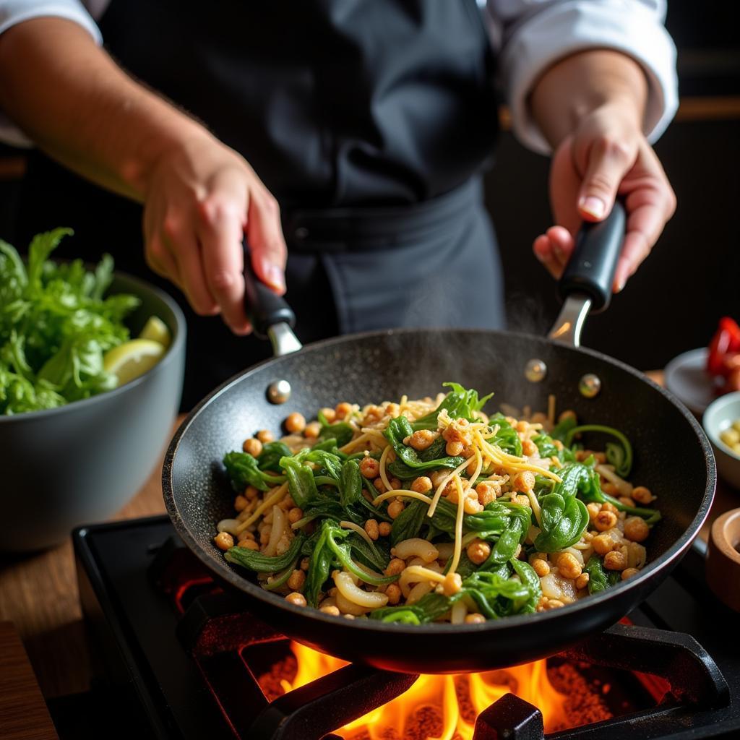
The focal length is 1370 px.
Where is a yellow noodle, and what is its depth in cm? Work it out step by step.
Location: (458, 526)
Opposite edges: (453, 573), (459, 476)
Span in pixels = sqrt((459 - 453)^2 + (573 - 476)^2) = 97 px
Actual span: about 4.8 cm
Depth = focal length * actual span / span in pixels = 1370 * 4.8 / 97 = 67.8 cm
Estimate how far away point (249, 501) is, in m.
0.767
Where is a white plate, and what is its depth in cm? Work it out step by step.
Location: (691, 379)
Opposite edges: (683, 353), (700, 416)
Span in pixels = sqrt((700 - 683)^2 + (416 - 353)^2) = 65 px
Actual span: about 4.9 cm
Depth = focal length * actual span / span in pixels = 1370 * 4.9 / 65 = 103.3 cm
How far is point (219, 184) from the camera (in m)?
0.809
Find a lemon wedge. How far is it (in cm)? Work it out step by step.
Location: (132, 359)
Opposite edges: (105, 369), (163, 347)
Span in pixels = sqrt((163 - 105)^2 + (369 - 347)^2) = 62 px
Actual span: about 4.1 cm
Depth = focal length * actual span / span in pixels = 1370 * 4.1 / 62 = 90.6 cm
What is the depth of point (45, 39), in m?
0.909
